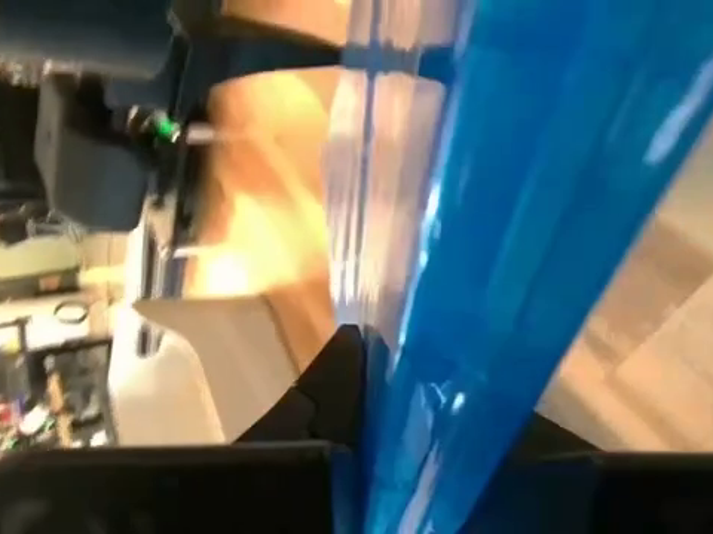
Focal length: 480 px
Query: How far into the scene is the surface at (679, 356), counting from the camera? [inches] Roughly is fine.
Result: 5
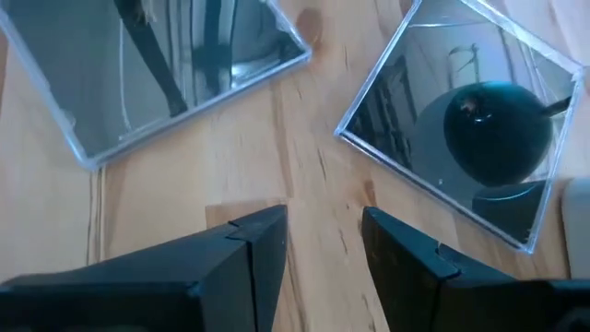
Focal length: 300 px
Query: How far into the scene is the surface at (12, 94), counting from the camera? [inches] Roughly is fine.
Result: 5
